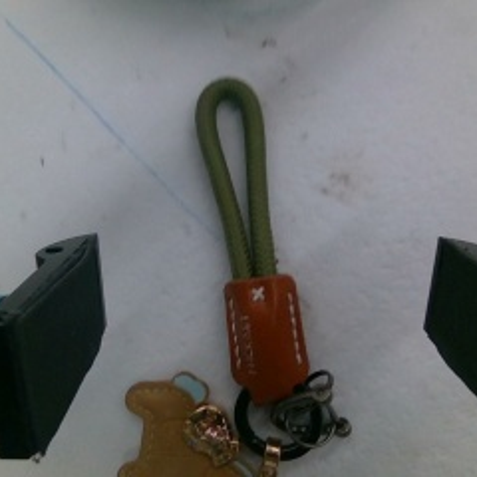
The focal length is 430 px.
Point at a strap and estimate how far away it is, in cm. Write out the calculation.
Location: (249, 259)
Endpoints: (211, 182), (264, 173)
Span in pixels = √((264 − 211)² + (182 − 173)²) = 54 px
Physical span ≈ 1.8 cm
Depth = focal length × physical span ÷ span in pixels = 430 × 1.8 ÷ 54 = 14.3 cm
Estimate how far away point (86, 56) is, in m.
0.156
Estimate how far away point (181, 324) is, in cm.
14.5
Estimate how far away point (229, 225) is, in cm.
14.1
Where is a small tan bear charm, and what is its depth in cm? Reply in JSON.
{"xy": [165, 402], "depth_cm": 14.0}
